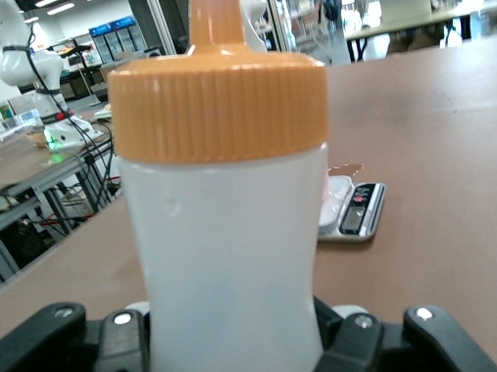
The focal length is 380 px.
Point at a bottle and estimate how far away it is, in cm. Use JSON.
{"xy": [221, 124], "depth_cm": 7.2}
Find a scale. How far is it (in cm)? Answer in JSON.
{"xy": [351, 209], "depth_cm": 56.7}
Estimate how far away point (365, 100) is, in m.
1.121
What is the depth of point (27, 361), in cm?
8.9
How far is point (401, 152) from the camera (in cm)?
74.9
